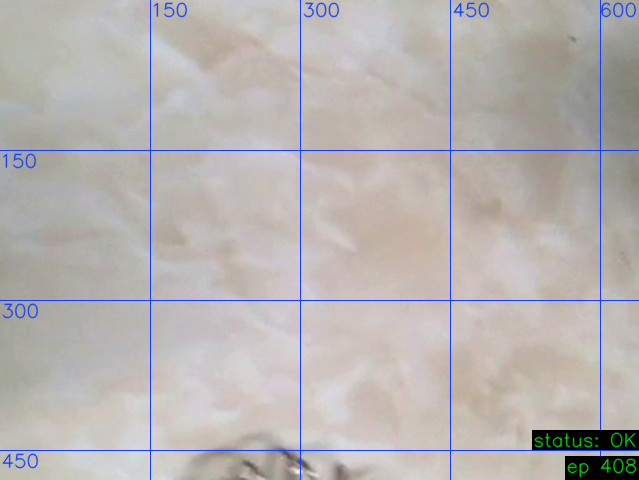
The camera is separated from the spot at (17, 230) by 0.234 meters.
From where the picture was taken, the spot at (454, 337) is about 0.301 meters away.
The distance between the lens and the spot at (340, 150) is 0.309 meters.
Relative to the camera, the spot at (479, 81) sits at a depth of 0.366 meters.
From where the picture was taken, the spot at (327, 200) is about 0.297 meters away.
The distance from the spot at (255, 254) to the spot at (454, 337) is 0.091 meters.
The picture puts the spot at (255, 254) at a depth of 0.272 meters.
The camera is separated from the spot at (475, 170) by 0.342 meters.
